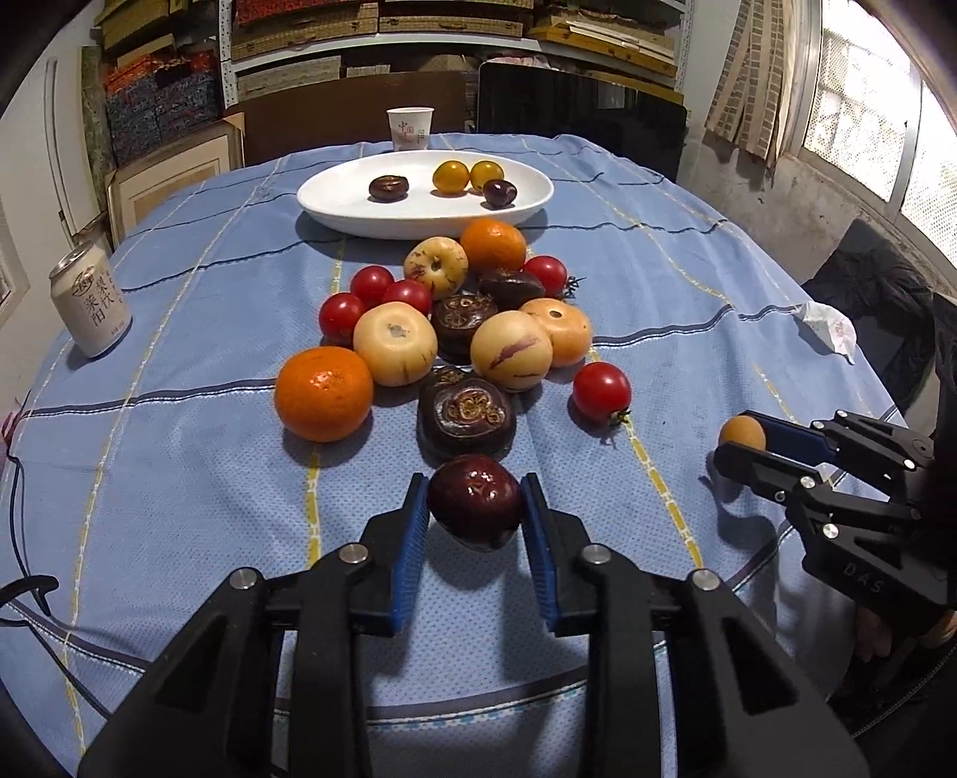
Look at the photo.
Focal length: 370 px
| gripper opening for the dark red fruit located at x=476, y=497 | 3.1 cm |
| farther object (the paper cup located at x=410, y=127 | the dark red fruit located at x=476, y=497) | the paper cup |
